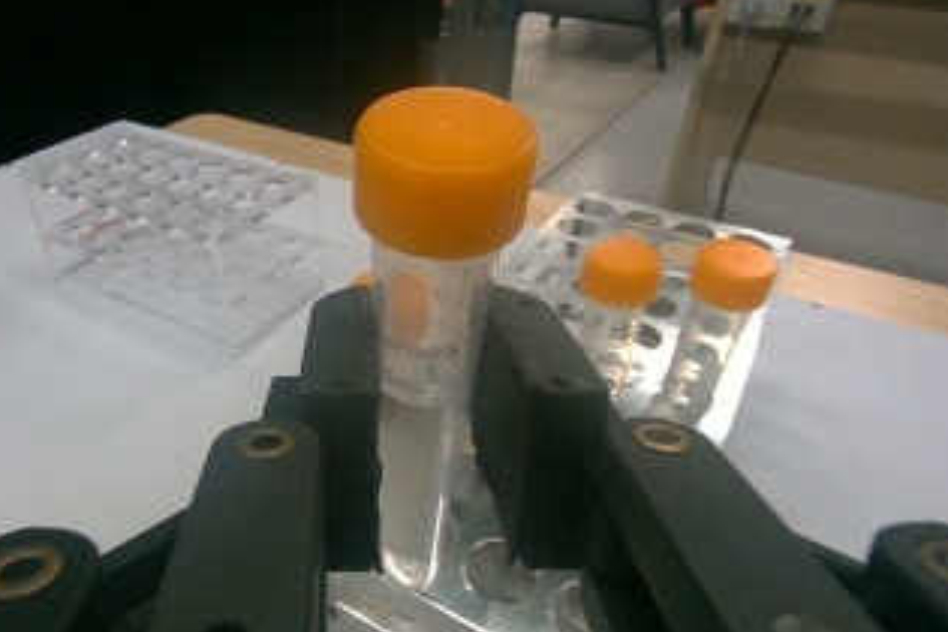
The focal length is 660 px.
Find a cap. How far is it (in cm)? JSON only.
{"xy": [735, 266], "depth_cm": 17.7}
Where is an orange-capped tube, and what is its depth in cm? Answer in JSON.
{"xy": [446, 139], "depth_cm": 6.2}
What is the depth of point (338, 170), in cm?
58.2
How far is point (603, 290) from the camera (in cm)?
18.0
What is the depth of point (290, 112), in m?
1.430
